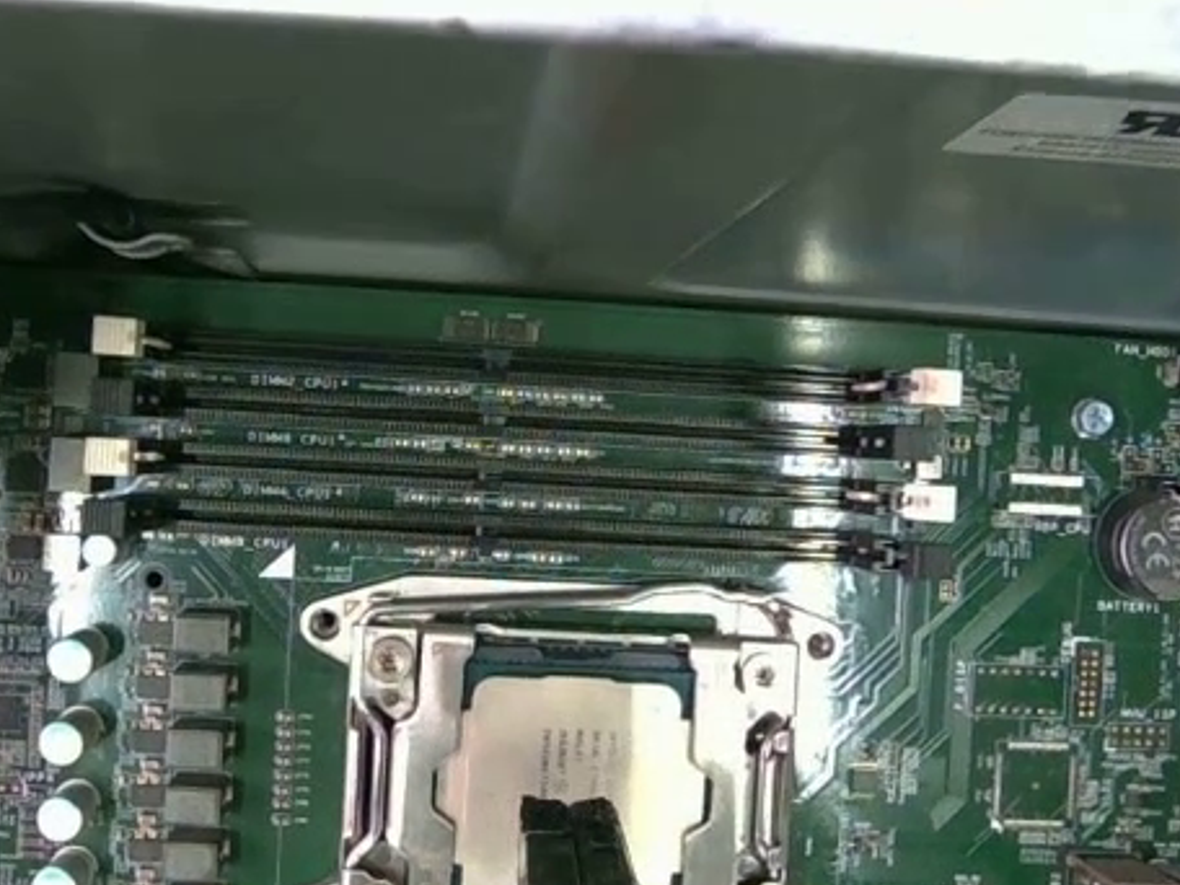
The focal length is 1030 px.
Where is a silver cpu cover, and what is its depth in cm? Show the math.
Location: (648, 699)
Endpoints: (348, 753), (790, 770)
Size in pixels = √((790 - 348)² + (770 - 753)²) = 442 px
True size ≈ 8.2 cm
Distance = focal length × true size / size in pixels = 1030 × 8.2 / 442 = 19.1 cm
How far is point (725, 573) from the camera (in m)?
0.194
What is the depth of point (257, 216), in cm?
16.0
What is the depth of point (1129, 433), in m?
0.200
